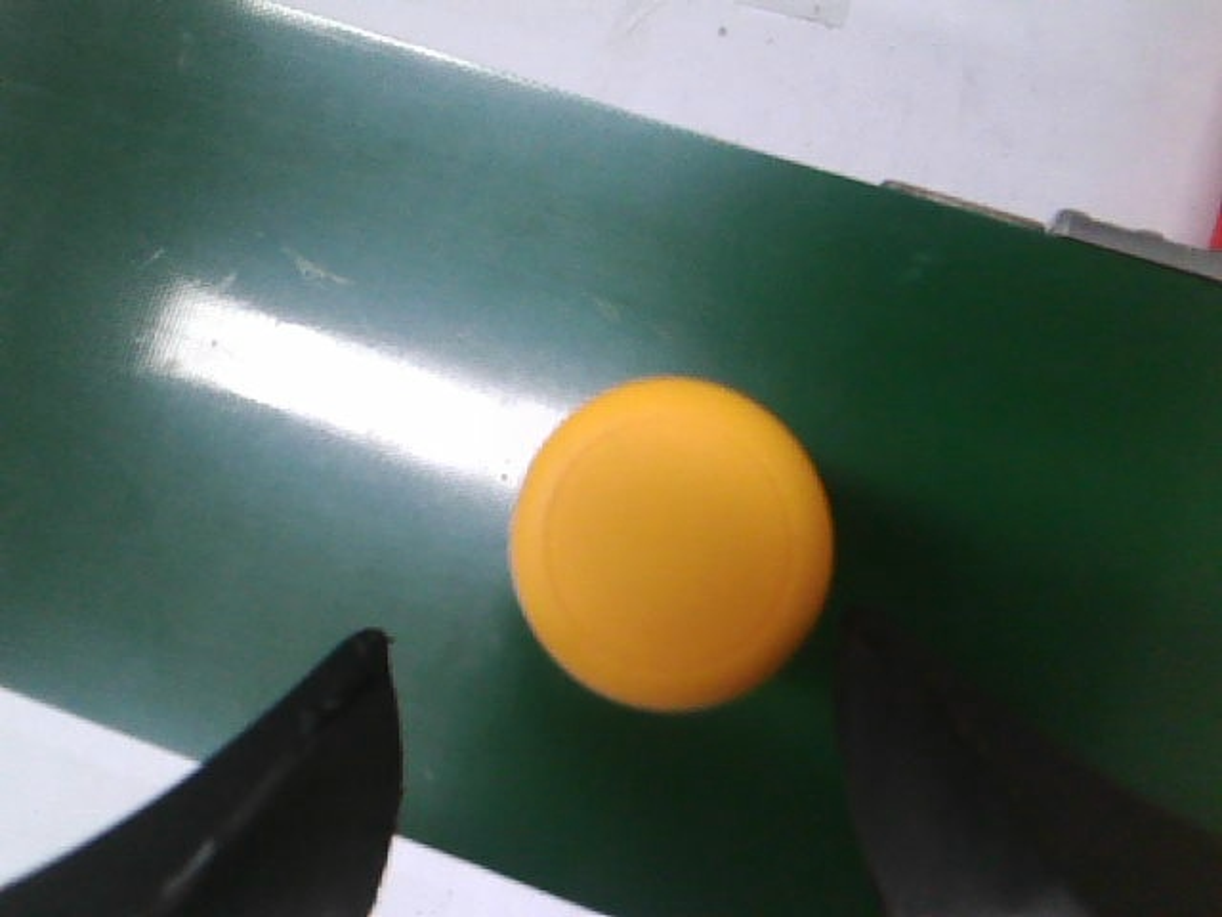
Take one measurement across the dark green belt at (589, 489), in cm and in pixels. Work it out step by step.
Actual span ≈ 14.4 cm
Edge pixels: (481, 865), (691, 136)
Span in pixels = √((691 - 481)² + (865 - 136)²) = 759 px
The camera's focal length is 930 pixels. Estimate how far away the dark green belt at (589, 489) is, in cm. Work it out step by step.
Depth = focal length · actual span / span in pixels = 930 · 14.4 / 759 = 17.6 cm
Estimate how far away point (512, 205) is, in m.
0.185
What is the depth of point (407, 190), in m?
0.187
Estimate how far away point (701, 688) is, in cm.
11.1
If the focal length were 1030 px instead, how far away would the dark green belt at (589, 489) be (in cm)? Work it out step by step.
Depth = focal length · actual span / span in pixels = 1030 · 14.4 / 759 = 19.5 cm
